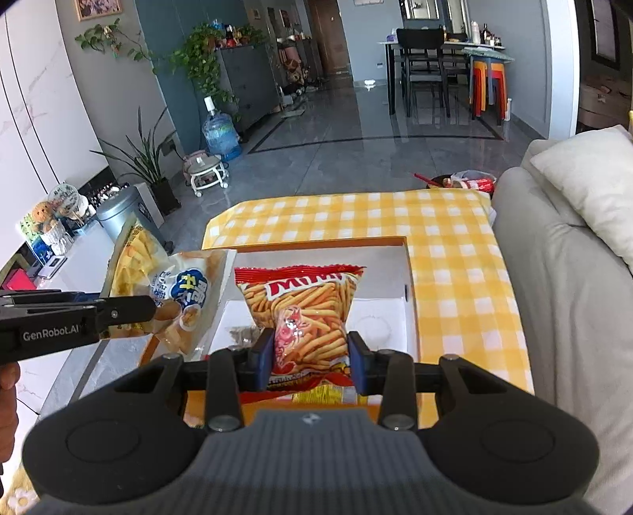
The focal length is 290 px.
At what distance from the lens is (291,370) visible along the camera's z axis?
0.125 meters

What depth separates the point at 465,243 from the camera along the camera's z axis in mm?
478

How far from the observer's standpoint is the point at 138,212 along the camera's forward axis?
1203mm

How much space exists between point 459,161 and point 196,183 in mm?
1722

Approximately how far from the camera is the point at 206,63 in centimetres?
197.3

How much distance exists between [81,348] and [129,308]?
1.355 m

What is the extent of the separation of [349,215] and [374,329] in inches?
11.29

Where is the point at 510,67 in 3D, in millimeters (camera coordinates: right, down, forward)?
(1751, -1775, 1728)

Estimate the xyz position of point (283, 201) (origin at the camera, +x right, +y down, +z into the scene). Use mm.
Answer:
(-71, -161, 708)

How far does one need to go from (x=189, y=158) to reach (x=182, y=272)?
1.993 meters

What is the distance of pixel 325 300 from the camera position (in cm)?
14.3

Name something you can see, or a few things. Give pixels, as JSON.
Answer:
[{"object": "box", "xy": [406, 277]}]

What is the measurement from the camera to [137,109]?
161.3cm

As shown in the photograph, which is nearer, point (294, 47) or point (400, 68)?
point (400, 68)

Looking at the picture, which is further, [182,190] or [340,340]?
[182,190]

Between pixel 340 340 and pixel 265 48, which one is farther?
pixel 265 48

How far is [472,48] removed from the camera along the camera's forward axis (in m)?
1.716

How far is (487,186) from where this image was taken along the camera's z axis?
31.70 inches
